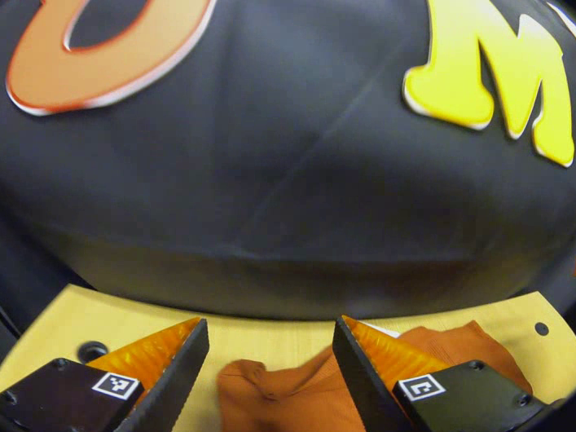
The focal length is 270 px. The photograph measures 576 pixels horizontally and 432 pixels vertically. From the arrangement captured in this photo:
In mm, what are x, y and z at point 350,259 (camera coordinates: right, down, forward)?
(60, 47, 238)

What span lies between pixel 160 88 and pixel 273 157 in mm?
104

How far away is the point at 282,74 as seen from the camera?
0.504 feet

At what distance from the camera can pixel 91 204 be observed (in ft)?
0.644

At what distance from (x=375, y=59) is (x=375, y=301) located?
292mm

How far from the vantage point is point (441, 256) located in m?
0.243

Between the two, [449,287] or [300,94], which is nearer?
[300,94]

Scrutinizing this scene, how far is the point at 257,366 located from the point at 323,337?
0.095 m

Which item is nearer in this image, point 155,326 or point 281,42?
point 281,42

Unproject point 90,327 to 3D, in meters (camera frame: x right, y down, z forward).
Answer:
(-0.272, 0.175, 0.253)

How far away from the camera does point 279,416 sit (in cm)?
19.8

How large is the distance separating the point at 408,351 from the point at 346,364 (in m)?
0.032

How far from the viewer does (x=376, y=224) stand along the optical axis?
21.3cm

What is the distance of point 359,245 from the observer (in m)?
0.227

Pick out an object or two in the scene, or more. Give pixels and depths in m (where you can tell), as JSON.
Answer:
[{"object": "rust-orange garment", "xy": [288, 427]}, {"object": "pale wooden table", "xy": [85, 321], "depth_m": 0.258}]

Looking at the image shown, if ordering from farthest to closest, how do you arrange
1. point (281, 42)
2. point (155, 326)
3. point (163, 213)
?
point (155, 326) → point (163, 213) → point (281, 42)

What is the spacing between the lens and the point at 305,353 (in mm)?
277

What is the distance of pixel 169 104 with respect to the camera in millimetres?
159
